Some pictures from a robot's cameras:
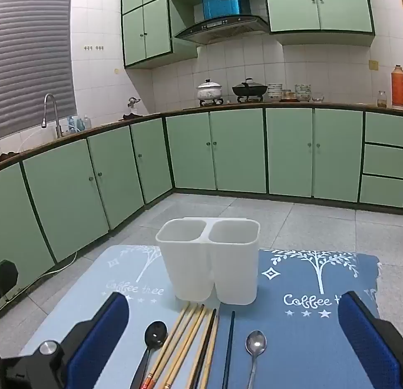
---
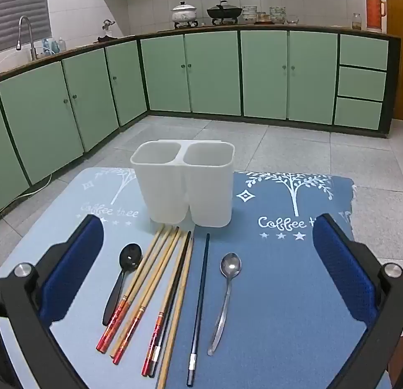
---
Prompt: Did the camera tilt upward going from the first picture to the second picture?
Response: No.

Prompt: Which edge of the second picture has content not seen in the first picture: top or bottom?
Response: Bottom.

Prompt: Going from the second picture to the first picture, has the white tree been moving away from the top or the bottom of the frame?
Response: The top.

